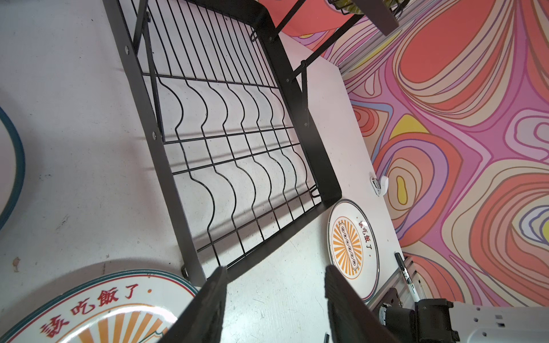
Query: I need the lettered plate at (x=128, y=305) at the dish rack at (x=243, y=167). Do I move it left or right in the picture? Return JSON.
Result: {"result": "right"}
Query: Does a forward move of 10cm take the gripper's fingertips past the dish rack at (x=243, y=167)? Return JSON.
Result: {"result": false}
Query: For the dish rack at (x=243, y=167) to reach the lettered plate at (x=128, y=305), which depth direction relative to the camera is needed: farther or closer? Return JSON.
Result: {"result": "closer"}
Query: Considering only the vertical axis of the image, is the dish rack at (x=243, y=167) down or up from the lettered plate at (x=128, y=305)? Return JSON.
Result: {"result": "up"}
